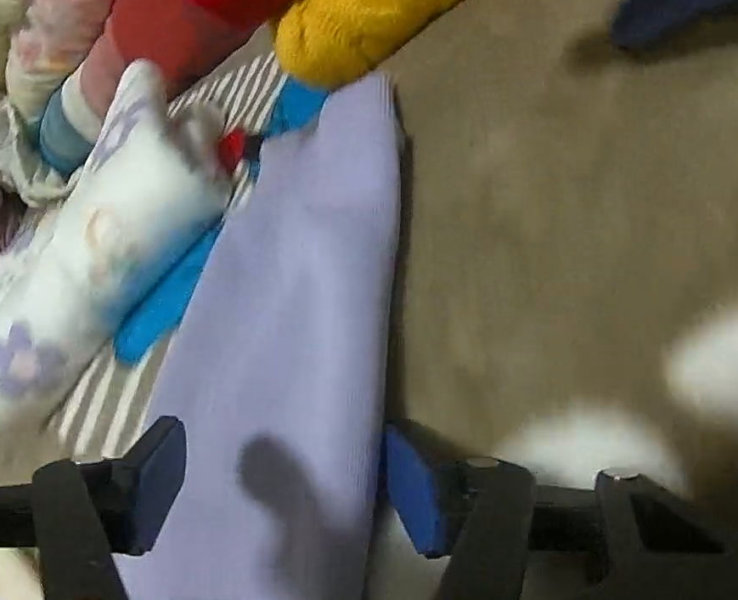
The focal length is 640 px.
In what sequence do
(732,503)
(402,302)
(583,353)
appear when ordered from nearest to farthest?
(732,503) → (583,353) → (402,302)

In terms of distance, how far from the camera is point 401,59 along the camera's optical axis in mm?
251

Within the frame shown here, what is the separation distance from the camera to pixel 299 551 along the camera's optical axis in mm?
138

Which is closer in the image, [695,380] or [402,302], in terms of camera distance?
[695,380]

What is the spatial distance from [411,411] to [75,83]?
657mm

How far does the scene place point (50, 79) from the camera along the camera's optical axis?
0.69 meters

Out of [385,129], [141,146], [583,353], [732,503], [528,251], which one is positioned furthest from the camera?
[141,146]

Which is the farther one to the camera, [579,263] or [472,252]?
[472,252]

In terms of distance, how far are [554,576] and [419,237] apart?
0.10m

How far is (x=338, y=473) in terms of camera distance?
0.14 m

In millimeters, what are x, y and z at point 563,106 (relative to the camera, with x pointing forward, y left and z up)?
(165, -55, 53)

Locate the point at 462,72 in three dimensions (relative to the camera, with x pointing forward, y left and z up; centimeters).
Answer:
(21.2, -3.4, 7.9)

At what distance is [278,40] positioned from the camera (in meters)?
0.26

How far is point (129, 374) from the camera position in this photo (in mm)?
284

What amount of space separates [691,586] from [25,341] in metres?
0.35

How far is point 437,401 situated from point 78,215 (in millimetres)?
255

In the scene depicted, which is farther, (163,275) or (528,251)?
(163,275)

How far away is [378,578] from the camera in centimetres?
13.1

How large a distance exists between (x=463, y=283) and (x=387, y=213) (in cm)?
4.0

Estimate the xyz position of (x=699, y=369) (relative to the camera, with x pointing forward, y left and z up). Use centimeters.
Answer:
(10.6, -6.2, -1.3)

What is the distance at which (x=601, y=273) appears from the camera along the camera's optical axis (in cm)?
13.2

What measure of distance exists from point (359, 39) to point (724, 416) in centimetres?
20.9

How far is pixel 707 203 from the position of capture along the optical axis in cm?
12.0
